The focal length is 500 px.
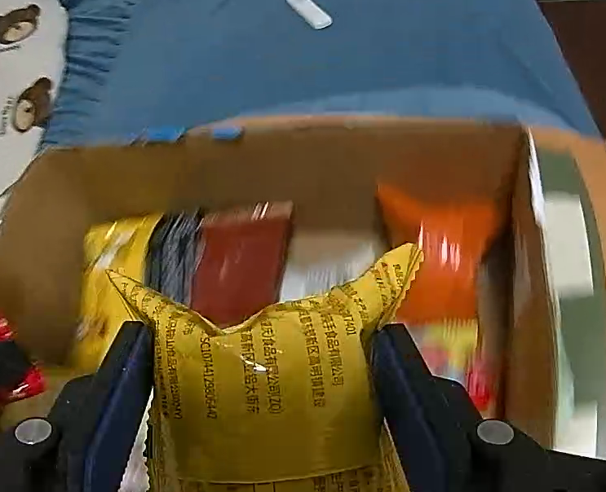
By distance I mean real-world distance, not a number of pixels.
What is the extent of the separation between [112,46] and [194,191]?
1.111m

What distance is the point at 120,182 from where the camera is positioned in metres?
0.335

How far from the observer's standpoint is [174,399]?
11.3 centimetres

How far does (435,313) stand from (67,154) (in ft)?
0.867

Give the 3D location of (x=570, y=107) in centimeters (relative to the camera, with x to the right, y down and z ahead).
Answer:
(45.4, -22.4, 73.8)

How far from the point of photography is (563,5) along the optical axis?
1644 millimetres

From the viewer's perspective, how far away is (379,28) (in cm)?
96.5

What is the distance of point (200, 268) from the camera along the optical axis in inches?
12.01

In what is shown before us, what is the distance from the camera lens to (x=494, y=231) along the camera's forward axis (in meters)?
0.262

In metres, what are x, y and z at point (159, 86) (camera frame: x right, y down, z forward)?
(-0.326, -0.361, 1.072)

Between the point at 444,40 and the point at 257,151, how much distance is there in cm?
76.2

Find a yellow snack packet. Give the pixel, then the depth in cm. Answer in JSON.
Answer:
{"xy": [275, 401], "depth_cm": 11.0}

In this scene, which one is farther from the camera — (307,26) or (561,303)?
(307,26)

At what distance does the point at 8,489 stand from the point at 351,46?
3.309ft

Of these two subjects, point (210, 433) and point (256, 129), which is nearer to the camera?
point (210, 433)

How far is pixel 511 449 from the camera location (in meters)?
0.074

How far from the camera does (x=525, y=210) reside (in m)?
0.231

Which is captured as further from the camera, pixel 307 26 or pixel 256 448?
pixel 307 26
